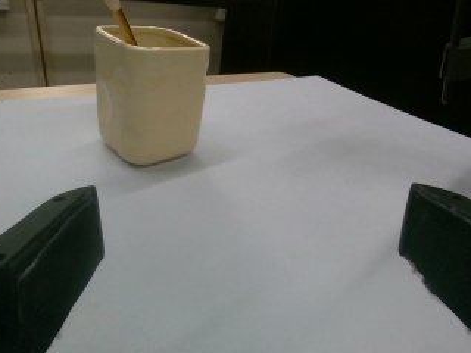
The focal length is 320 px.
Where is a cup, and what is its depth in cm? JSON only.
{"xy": [150, 96], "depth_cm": 26.2}
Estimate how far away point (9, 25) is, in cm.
118.4
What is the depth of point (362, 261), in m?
0.25
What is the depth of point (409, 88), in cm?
106.9
